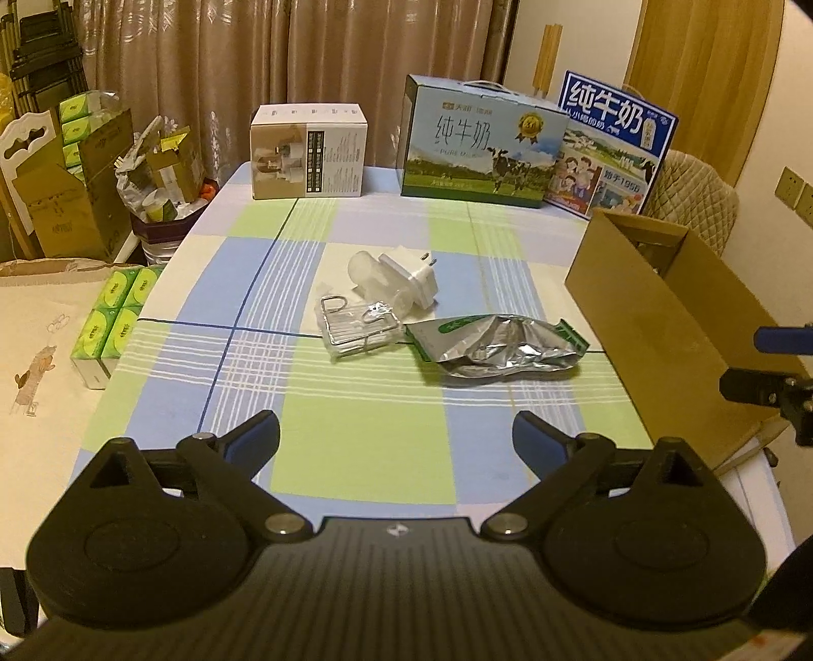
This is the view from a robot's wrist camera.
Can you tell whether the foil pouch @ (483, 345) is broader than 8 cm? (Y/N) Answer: N
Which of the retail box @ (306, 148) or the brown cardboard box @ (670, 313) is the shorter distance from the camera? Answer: The brown cardboard box
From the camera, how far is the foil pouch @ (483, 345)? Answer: 36.0 cm
